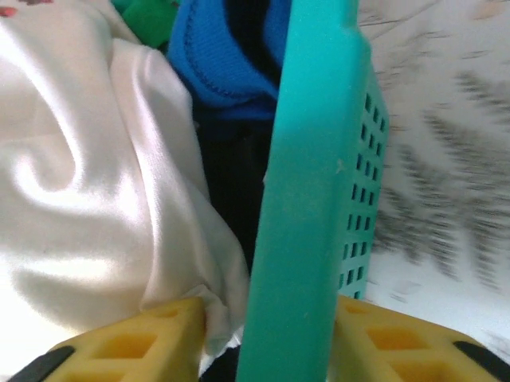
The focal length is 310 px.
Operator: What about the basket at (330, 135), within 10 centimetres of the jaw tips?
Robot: Yes.
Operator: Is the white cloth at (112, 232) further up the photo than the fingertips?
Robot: Yes.
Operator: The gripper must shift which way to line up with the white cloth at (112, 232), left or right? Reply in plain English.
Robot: Relative to the end effector, the white cloth at (112, 232) falls on the left.
